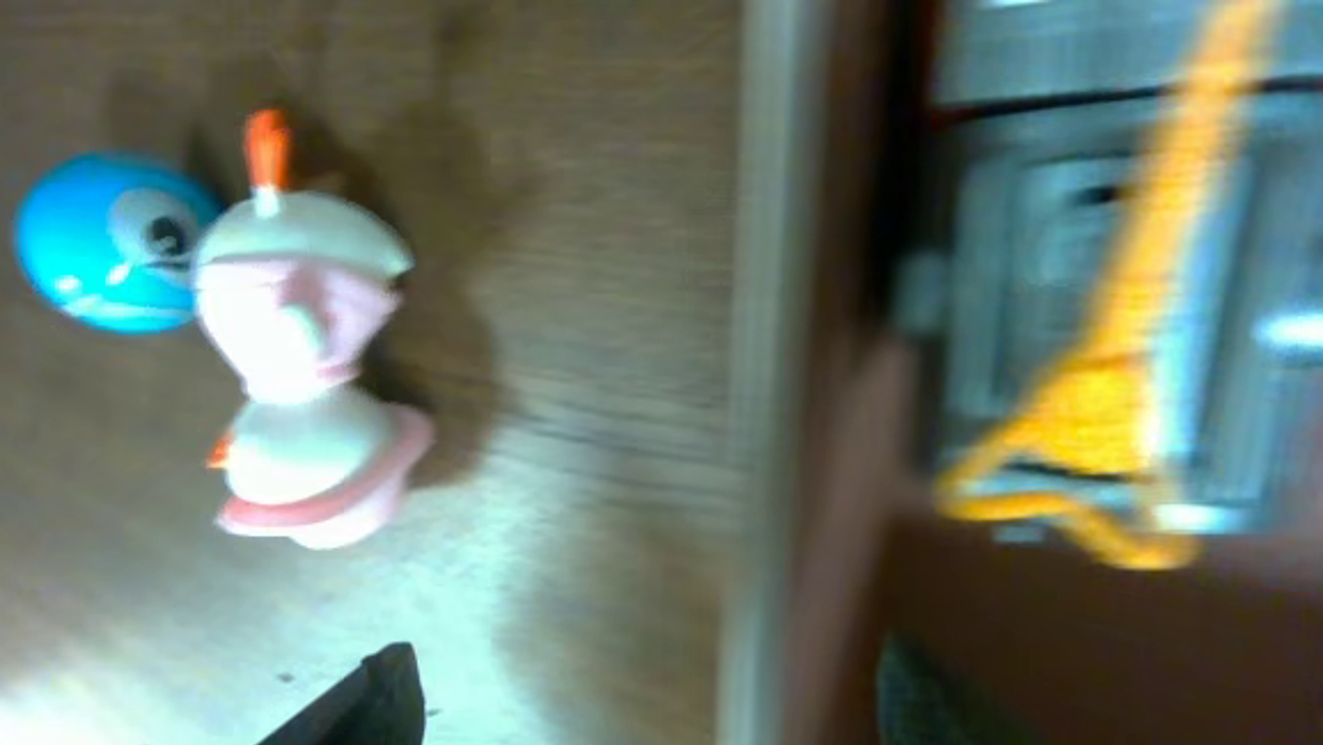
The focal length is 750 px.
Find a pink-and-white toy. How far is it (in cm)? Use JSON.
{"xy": [303, 260], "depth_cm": 20.5}
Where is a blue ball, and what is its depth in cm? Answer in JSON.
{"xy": [115, 216], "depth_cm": 23.3}
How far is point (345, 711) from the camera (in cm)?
7.3
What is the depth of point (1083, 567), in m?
0.156
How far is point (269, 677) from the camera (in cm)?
33.7
